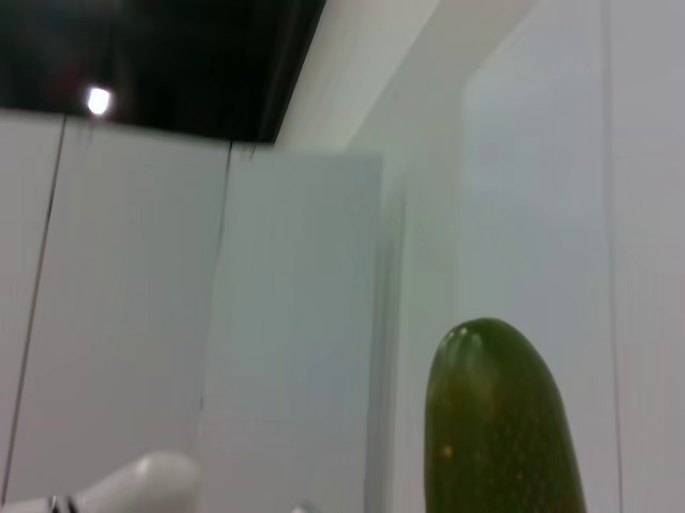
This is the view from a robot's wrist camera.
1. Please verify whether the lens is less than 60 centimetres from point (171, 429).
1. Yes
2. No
2
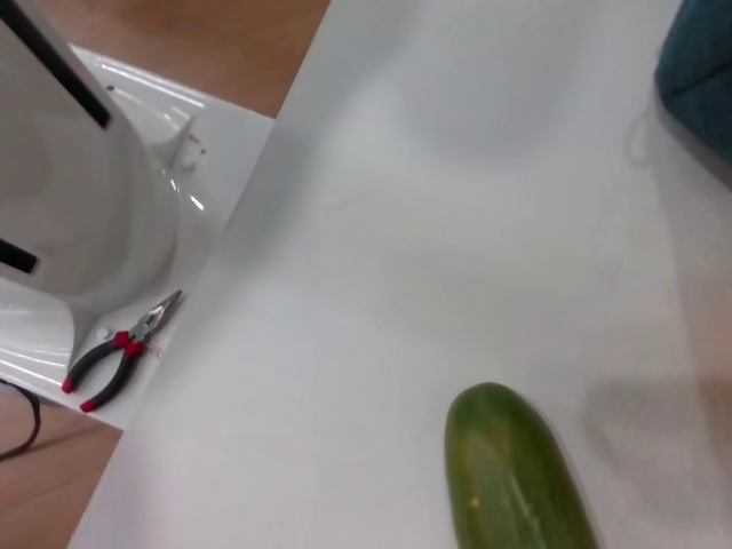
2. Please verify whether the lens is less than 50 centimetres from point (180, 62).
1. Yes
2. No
2
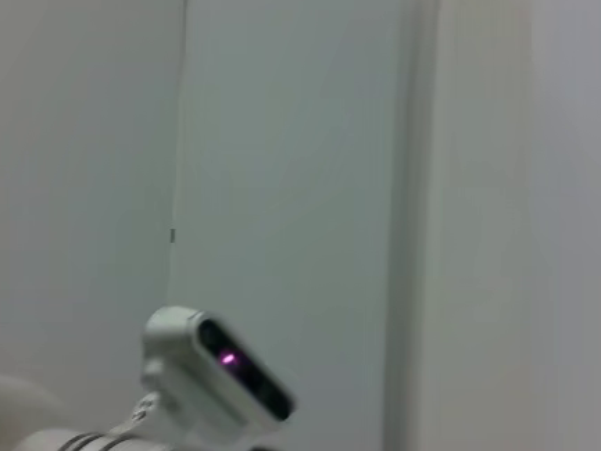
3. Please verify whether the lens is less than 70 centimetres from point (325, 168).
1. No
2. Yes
1
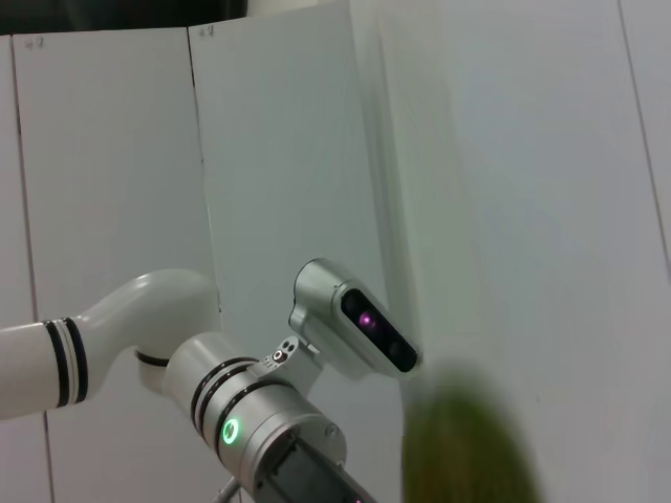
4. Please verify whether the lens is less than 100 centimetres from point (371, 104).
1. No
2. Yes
1
